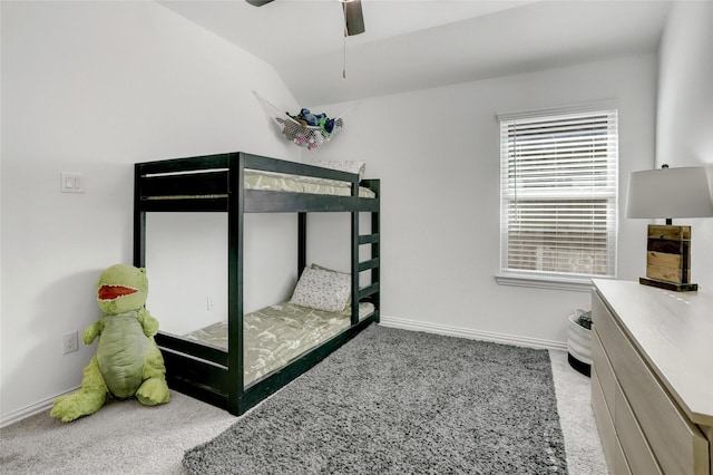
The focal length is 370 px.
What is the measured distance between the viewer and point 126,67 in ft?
7.38

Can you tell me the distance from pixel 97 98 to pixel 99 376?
1.56 meters

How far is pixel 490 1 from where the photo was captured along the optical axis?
229 cm

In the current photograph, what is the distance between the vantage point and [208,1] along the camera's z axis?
2395 millimetres

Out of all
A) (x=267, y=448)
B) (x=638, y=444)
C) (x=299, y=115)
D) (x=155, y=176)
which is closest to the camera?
(x=638, y=444)

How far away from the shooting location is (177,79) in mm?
2553

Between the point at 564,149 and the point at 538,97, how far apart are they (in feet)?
1.49

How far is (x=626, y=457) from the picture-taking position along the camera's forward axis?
3.84 ft

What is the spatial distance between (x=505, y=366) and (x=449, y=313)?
0.78 metres

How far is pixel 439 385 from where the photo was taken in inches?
88.0

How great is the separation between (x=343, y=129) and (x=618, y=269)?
103 inches

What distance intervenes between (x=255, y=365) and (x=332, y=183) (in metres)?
1.39

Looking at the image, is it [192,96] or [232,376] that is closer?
[232,376]

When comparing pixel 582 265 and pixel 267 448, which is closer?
pixel 267 448

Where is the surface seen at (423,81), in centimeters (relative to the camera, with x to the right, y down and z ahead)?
(58, -135, 317)

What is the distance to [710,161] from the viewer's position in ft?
4.88

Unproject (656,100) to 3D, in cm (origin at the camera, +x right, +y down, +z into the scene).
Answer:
(206, -93, 250)

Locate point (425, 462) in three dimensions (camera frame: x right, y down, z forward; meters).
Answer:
(0.29, 0.94, 1.54)

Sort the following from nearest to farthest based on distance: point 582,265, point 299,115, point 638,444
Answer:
1. point 638,444
2. point 582,265
3. point 299,115

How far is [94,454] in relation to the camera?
5.21 ft

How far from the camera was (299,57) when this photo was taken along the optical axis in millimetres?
3168

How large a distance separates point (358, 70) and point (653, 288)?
2638 millimetres

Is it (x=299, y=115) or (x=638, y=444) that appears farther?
(x=299, y=115)
